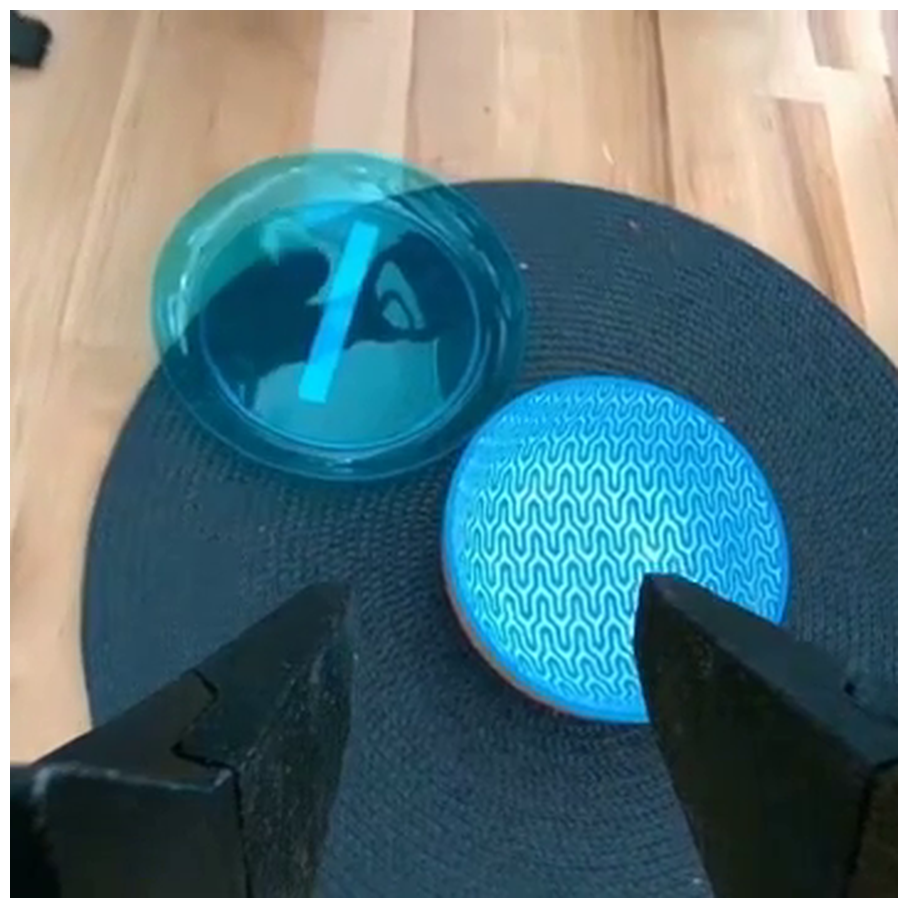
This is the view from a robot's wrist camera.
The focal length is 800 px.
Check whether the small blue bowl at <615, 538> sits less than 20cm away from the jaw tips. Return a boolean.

true

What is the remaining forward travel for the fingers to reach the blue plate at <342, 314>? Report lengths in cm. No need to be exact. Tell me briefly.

Close to 25cm.

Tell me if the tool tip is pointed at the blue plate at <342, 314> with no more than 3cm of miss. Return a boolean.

false

